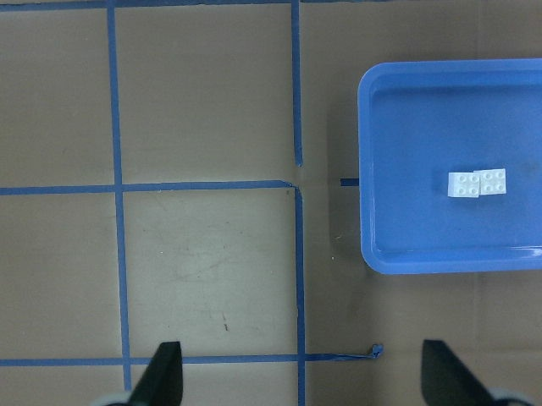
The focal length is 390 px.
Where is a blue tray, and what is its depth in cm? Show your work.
Location: (435, 118)
Edges: (449, 61), (453, 271)
Apparent size = √((453 - 449)² + (271 - 61)²) = 210 px
Real size ≈ 26.2 cm
Distance = focal length × real size / apparent size = 390 × 26.2 / 210 = 48.7 cm
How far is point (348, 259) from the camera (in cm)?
53.2
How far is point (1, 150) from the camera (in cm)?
52.3
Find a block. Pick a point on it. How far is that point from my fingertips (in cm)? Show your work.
Where the fingertips would meet: at (303, 345), depth ≈ 16.0 cm
Block: at (463, 183), depth ≈ 50.6 cm
Ahead = object depth - fingertip depth = 50.6 - 16.0 = 34.6 cm
Right of the fingertips ≈ 23.3 cm
Down from the fingertips ≈ -8.4 cm
Distance = √(ahead² + right² + down²) = √(34.6² + 23.3² + (-8.4)²) = 42.6 cm
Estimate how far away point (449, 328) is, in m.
0.54
